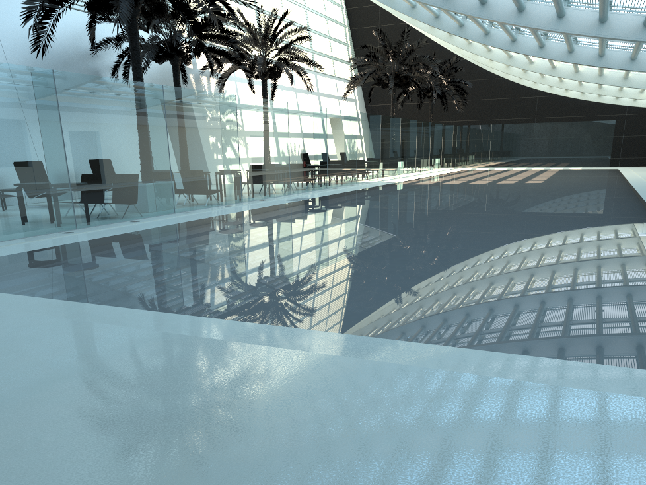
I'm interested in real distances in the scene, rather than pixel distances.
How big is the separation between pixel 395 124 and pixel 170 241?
1985 cm

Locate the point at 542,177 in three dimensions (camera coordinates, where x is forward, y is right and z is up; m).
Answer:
(26.85, 9.84, 2.83)

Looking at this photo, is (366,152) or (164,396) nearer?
(164,396)

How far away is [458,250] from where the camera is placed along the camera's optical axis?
7.98 m

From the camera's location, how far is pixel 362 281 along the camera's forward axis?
6183 mm

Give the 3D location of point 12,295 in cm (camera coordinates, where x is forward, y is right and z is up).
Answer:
(579, -314, -53)

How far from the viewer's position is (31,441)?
261 cm

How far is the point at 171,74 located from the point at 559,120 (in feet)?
83.0

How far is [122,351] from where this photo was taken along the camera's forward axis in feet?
12.7

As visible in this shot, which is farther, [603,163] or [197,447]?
[603,163]

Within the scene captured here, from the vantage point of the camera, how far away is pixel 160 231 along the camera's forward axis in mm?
10528

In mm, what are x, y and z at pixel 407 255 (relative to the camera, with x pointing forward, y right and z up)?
(7690, 1118, -176)

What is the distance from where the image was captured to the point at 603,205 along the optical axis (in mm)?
13724

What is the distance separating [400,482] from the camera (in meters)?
2.22

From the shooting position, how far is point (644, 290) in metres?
5.58

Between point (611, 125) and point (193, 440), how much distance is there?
38410 mm

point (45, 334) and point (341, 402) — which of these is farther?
point (45, 334)

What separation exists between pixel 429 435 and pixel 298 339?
5.61 feet

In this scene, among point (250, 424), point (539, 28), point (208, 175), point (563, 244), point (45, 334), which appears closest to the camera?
point (250, 424)

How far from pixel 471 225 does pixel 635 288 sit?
5011 mm

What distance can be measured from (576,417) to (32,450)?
2618 millimetres

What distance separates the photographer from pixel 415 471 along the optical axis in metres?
2.30

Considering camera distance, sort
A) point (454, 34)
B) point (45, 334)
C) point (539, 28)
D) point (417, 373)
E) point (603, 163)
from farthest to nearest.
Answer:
point (603, 163), point (454, 34), point (539, 28), point (45, 334), point (417, 373)
